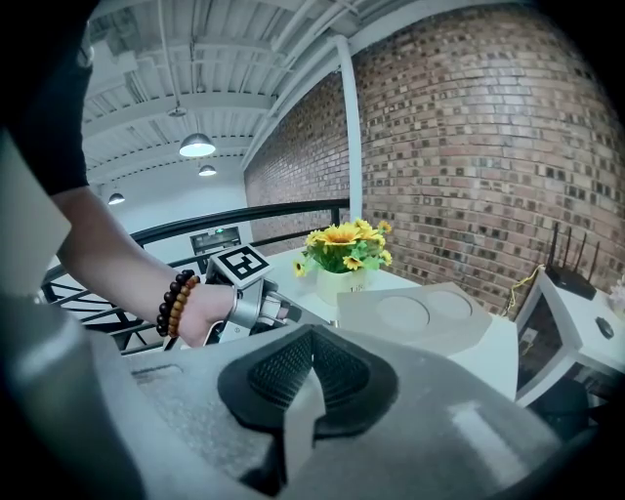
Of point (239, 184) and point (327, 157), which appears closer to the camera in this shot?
point (327, 157)

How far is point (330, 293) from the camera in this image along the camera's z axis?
30.9 centimetres

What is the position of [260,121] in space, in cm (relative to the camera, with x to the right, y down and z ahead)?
(-122.4, -294.7, 262.0)

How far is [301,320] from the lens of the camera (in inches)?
6.83

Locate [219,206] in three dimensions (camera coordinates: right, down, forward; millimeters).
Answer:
(-3308, -1557, 4539)

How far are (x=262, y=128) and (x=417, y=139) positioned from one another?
2764mm

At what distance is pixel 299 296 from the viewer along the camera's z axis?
36.3 cm

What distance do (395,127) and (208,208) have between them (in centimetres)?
552.2

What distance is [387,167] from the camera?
3.032ft

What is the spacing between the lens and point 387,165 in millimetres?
920

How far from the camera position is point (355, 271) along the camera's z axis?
302 mm

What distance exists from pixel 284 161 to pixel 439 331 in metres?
2.59

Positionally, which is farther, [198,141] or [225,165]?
[225,165]

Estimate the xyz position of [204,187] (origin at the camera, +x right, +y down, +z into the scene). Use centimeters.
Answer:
(-362.9, -212.8, 402.9)

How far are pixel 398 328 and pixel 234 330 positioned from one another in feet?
0.65

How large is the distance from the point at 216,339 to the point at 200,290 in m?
0.06

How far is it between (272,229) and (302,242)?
4.466ft

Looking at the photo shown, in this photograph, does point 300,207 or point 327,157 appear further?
point 327,157

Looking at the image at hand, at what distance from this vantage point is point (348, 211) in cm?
135.2

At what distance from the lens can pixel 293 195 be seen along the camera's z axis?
2.17 m

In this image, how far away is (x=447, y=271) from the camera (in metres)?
0.74

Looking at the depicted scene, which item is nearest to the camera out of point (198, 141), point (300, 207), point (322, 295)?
point (322, 295)

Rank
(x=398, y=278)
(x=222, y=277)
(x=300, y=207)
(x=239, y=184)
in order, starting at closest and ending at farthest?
1. (x=222, y=277)
2. (x=398, y=278)
3. (x=300, y=207)
4. (x=239, y=184)
